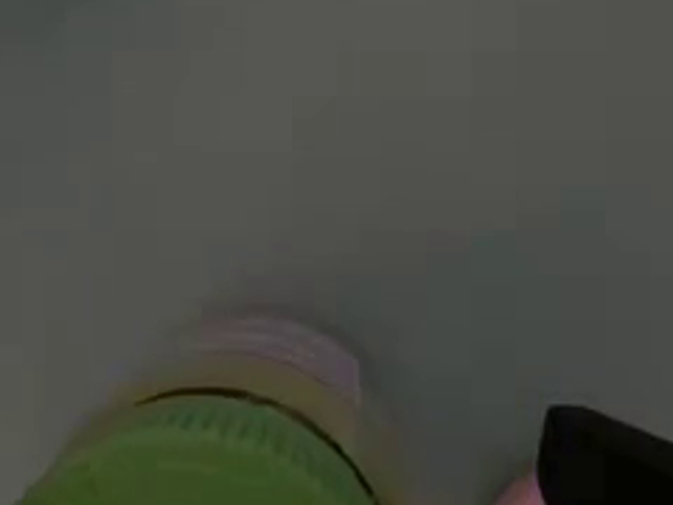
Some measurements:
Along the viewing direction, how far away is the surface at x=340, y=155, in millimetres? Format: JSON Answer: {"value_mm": 173}
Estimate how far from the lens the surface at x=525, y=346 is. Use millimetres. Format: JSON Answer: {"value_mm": 174}
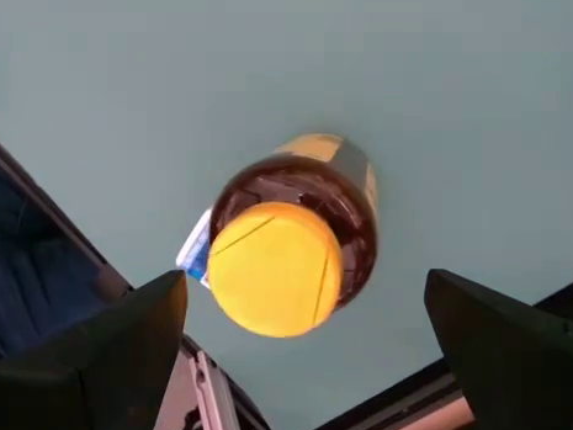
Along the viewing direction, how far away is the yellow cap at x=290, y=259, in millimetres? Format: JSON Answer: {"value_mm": 131}
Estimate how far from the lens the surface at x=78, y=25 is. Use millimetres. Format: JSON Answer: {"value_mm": 263}
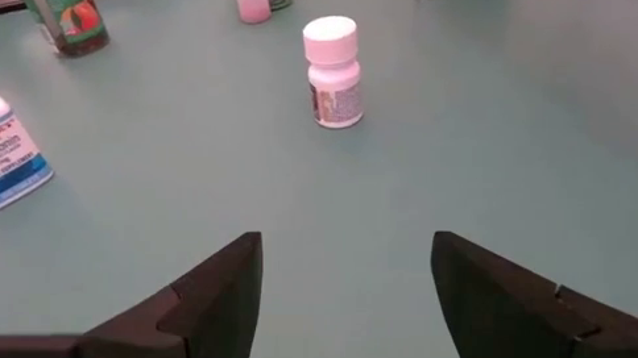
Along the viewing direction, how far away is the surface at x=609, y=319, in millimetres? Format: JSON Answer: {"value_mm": 63}
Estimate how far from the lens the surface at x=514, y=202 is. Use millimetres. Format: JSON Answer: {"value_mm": 231}
